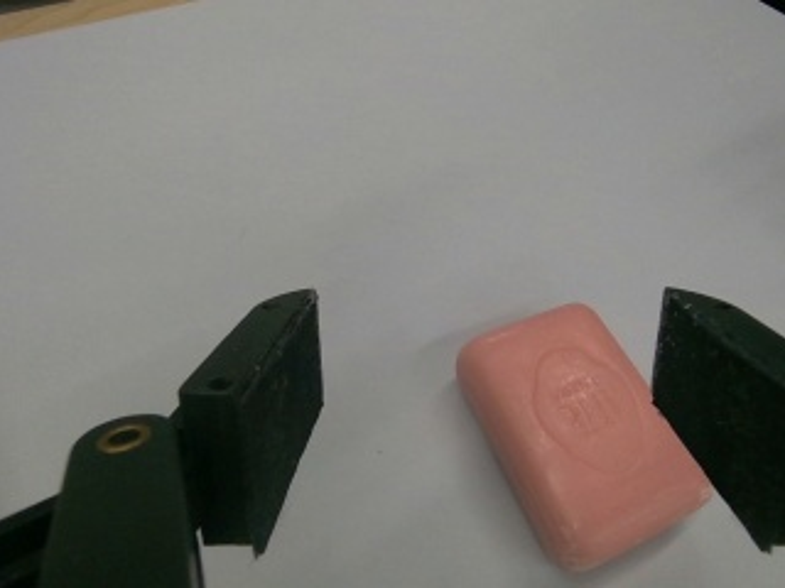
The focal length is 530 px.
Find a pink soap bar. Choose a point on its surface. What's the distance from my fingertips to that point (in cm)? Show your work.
Where the fingertips would meet: pixel (480, 324), depth ≈ 11.2 cm
Pink soap bar: pixel (580, 434), depth ≈ 16.1 cm
Ahead = object depth − fingertip depth = 16.1 − 11.2 = 4.9 cm
Right of the fingertips ≈ 3.5 cm
Down from the fingertips ≈ 3.6 cm
Total distance = √(ahead² + right² + down²) = √(4.9² + 3.5² + 3.6²) = 7.0 cm
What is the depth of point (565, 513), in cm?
14.9
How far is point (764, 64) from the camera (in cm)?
34.9
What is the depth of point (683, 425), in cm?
9.1
